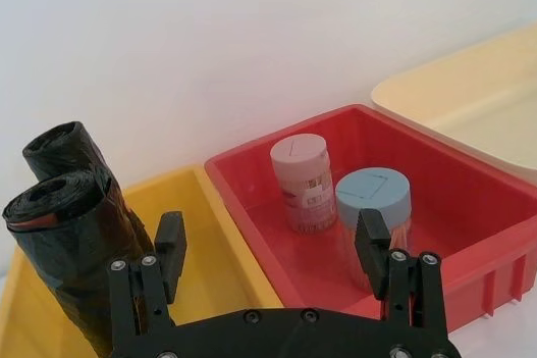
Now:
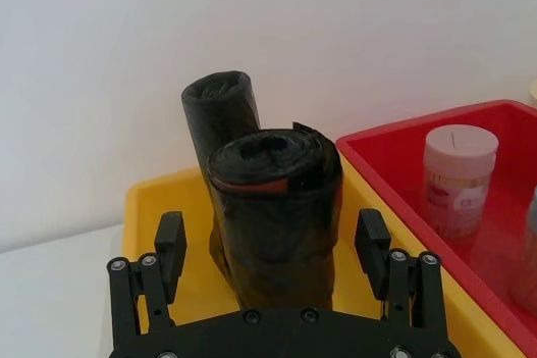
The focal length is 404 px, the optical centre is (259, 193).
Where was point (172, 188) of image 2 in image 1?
hidden
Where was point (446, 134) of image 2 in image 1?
[288, 144]
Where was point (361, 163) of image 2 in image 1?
[221, 182]
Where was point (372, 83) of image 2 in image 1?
[241, 106]
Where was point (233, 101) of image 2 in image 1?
[61, 150]
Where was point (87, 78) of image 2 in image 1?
out of view
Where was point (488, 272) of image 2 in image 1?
[338, 258]
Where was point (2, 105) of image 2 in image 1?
out of view
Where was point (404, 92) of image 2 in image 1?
[273, 109]
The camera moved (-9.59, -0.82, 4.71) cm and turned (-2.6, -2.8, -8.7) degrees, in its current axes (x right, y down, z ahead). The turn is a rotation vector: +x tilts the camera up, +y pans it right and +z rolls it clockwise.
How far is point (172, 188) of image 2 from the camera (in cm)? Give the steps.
In image 1: hidden, so can't triangulate
Depth by eye: about 34.6 cm
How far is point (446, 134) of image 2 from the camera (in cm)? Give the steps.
In image 1: (288, 144)
Lens distortion: small
Without the rotation = (288, 144) rotated by (2.6, 2.8, 8.7) degrees = (317, 132)
Disparity in x = 317 - 446 = -129 px
Pixels from centre = 317 - 259 = 58 px
Depth = (focal length * move right - pixels from centre * move ahead) / disparity = (404 * (-9.59) - 58 * 4.71) / (-129) = (-3874.36 - 273.18) / (-129) = -4147.54 / (-129) = 32.2 cm
